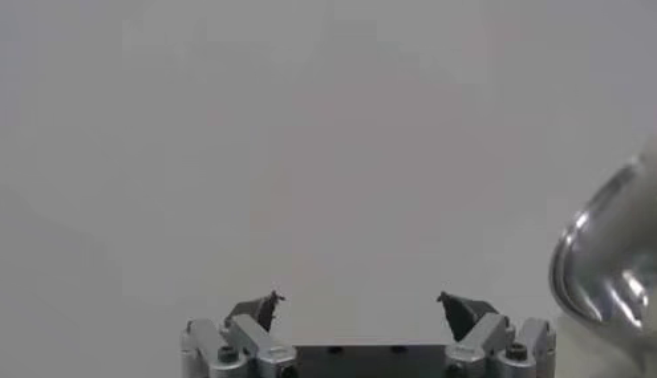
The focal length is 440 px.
Does the steamer at (653, 261) fall at a range of less than 20 cm from the camera? True or false?
Answer: False
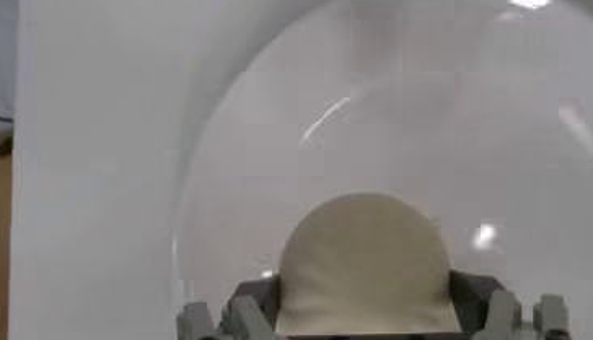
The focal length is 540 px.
Does the spot at pixel (180, 166) fall at a range of less than 20 cm from the camera? True or false?
Answer: False
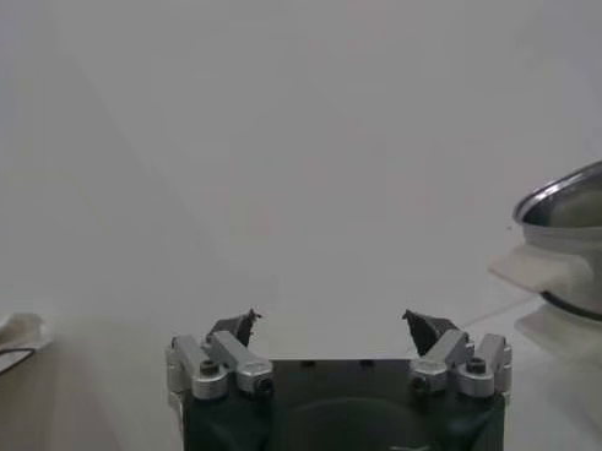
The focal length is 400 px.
Does the spot at pixel (443, 38) fall at a range of less than 40 cm from the camera? True or false?
Answer: False
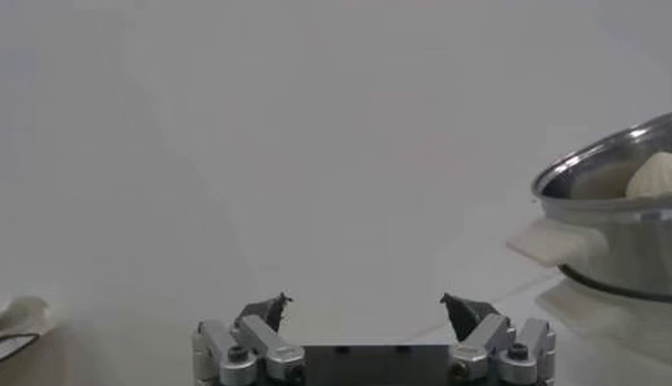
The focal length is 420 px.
Does the steamer at (663, 211) fall at a range of less than 10 cm from the camera? True or false?
Answer: False
